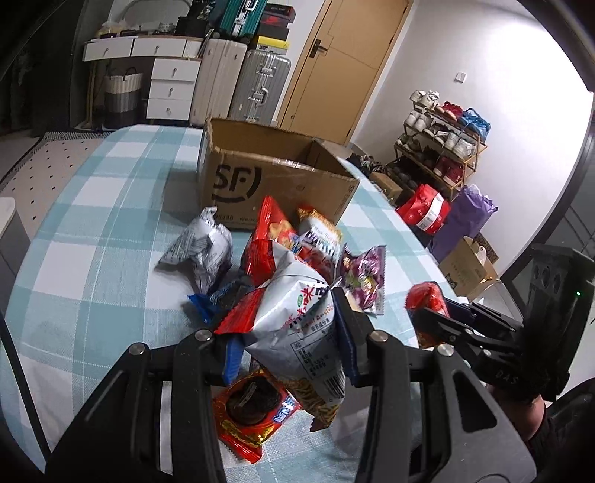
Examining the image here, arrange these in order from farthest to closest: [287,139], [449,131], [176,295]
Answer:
[449,131] > [287,139] > [176,295]

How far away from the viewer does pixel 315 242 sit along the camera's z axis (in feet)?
0.926

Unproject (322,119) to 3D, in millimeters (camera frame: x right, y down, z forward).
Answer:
(368, -1399, 2545)

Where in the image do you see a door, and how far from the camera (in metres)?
[345,67], 2.122 metres

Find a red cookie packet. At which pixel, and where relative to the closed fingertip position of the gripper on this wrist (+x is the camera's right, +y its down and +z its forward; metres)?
[253, 415], offset (-0.030, 0.104, 0.001)

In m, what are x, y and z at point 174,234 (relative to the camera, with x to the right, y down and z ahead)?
(-0.157, 0.002, 0.279)

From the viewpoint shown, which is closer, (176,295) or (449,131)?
(176,295)

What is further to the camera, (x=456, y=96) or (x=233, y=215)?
(x=456, y=96)

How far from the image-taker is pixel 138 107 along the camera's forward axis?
56.00 inches

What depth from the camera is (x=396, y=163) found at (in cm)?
197.7

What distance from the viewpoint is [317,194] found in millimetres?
324

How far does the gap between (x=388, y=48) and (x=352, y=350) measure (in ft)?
10.904

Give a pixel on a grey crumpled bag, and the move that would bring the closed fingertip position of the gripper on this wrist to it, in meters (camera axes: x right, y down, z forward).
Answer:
(202, 250), offset (-0.094, -0.017, 0.098)

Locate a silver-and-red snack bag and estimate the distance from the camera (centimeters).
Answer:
(297, 327), 10.3 centimeters

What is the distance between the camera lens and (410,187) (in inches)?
68.52

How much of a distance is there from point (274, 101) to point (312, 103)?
86.3cm

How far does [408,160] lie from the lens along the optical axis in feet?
6.197

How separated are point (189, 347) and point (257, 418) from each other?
0.118 metres

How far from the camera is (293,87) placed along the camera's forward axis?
2.181m

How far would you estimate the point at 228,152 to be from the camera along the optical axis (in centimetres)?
24.3

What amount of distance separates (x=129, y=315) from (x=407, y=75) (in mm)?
3089

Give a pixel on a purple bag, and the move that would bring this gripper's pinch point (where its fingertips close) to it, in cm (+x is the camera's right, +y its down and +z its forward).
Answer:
(362, 279), offset (8.6, 2.1, 13.5)

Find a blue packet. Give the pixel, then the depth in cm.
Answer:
(208,301), 20.9 cm
